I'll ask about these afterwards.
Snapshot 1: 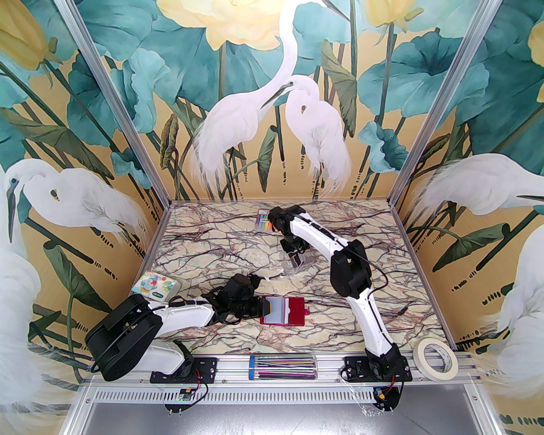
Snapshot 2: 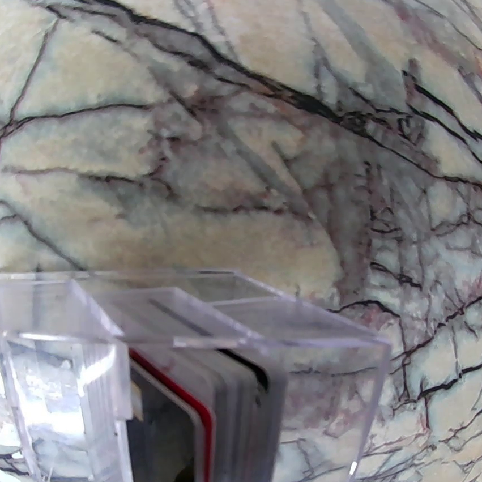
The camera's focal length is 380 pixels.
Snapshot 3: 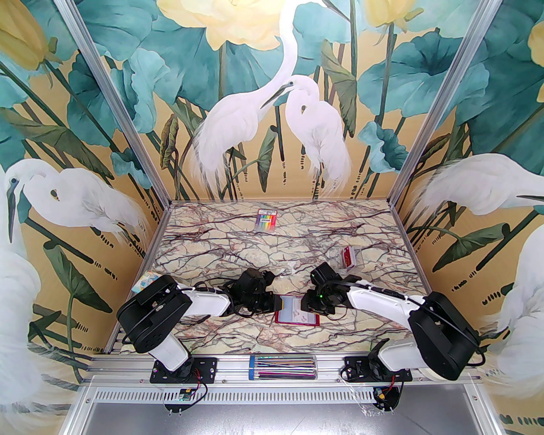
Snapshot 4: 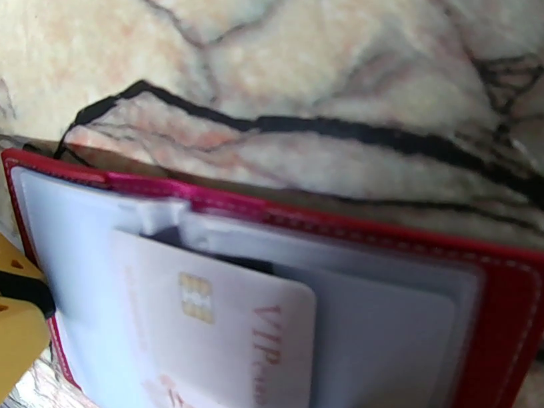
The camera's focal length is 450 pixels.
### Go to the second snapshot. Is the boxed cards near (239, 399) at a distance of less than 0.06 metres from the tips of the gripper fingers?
Yes

